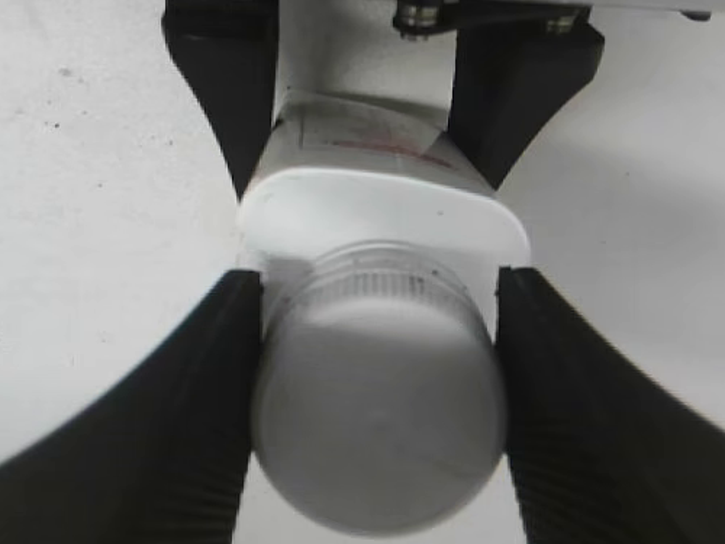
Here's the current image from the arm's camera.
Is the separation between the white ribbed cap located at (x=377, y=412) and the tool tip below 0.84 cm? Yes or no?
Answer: No.
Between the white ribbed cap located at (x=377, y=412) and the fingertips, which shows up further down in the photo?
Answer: The white ribbed cap located at (x=377, y=412).
